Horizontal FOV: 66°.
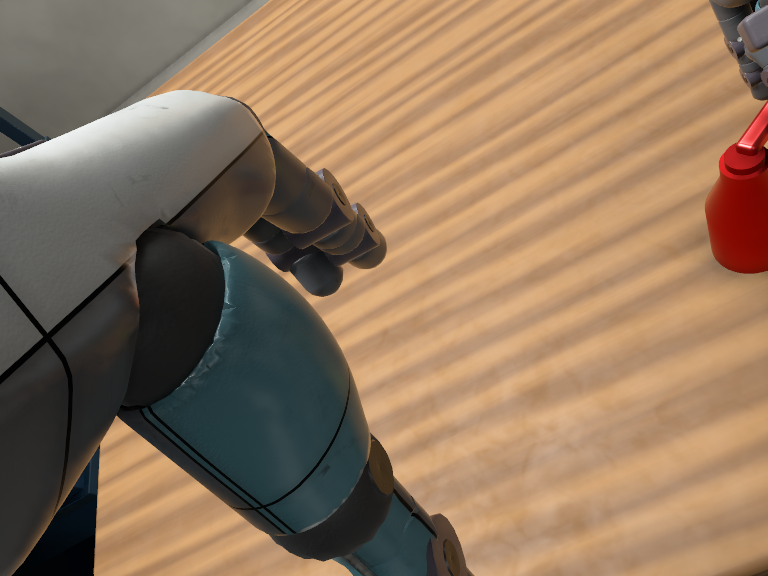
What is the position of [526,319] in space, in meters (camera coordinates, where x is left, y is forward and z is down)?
(-0.157, 0.653, 0.035)

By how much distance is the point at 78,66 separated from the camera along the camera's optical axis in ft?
11.429

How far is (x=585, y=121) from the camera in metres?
0.738

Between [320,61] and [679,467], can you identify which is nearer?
[679,467]

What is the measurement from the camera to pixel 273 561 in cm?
67.3

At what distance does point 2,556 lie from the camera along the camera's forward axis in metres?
0.071

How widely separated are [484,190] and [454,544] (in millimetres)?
650

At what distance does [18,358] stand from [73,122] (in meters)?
4.262

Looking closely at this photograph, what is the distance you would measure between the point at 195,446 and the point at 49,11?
12.849ft

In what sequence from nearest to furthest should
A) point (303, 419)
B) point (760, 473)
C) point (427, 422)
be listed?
point (303, 419), point (760, 473), point (427, 422)

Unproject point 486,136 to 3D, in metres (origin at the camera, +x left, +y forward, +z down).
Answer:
(-0.140, 0.811, -0.207)

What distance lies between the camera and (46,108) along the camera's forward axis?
11.883 feet

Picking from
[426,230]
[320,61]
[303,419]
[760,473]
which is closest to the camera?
[303,419]

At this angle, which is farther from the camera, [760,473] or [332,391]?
[760,473]

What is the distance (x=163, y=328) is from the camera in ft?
0.294

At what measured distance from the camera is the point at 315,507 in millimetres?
114

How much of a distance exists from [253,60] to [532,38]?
645 mm

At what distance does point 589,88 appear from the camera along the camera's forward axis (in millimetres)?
759

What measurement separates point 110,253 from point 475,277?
64.5 centimetres

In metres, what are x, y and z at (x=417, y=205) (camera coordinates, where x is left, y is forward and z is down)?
(-0.046, 0.817, -0.114)

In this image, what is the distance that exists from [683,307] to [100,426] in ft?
1.940

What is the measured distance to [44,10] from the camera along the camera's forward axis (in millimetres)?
3218

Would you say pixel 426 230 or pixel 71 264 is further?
pixel 426 230
